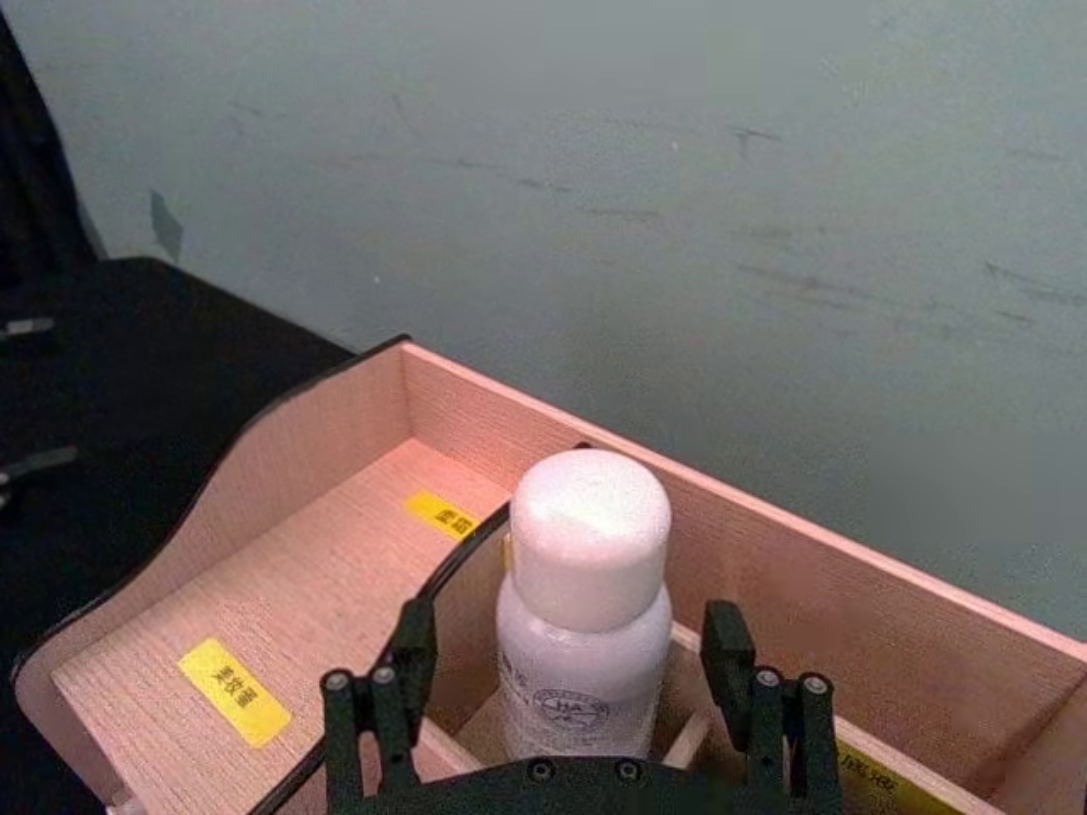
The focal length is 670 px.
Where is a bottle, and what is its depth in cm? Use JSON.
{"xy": [583, 598], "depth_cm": 14.1}
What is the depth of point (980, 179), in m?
0.244
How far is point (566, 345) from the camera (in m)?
0.417
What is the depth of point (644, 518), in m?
0.140
